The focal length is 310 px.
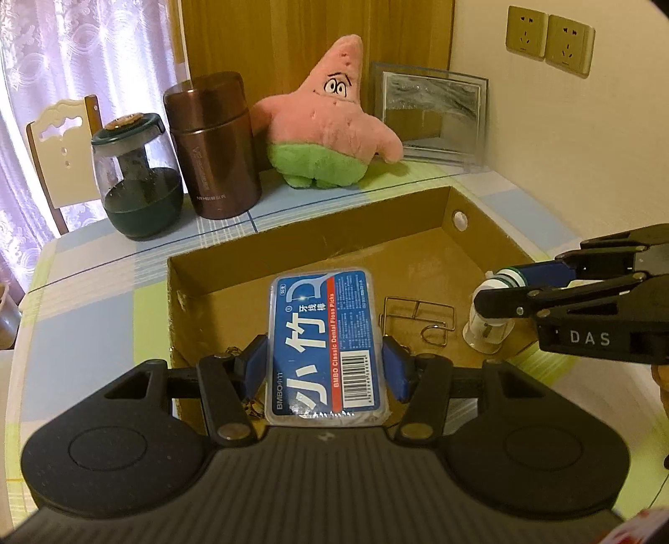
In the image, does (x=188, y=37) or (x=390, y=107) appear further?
(x=390, y=107)

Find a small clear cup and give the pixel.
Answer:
[487,330]

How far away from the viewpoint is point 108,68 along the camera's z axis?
814 millimetres

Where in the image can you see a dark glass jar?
(136, 184)

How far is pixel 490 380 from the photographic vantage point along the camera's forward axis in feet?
0.251

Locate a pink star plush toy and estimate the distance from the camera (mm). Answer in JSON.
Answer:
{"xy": [330, 121], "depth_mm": 384}

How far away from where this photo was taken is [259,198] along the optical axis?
453mm

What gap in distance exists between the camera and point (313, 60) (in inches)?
16.71

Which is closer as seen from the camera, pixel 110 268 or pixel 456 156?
pixel 110 268

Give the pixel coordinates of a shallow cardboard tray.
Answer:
(480,209)

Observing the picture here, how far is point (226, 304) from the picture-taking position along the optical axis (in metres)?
0.314

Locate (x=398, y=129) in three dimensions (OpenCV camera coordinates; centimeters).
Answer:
(12.8, -24.2, 51.1)

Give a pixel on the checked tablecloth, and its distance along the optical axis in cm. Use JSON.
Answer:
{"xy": [84, 301], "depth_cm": 30.8}

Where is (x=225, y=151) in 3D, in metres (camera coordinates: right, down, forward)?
(-0.131, -0.148, 0.373)

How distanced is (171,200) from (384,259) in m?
0.295

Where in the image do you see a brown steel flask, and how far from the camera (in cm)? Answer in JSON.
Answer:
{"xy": [213, 146], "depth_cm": 36.0}

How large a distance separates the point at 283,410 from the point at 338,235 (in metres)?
0.241

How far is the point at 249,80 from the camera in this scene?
1.335 ft

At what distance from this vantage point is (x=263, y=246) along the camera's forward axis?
31.3 cm

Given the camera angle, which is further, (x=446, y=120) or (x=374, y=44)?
(x=446, y=120)

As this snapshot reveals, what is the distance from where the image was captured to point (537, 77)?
1.176ft

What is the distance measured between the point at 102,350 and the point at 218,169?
0.266 metres

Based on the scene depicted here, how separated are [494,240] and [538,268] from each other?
5.78 inches
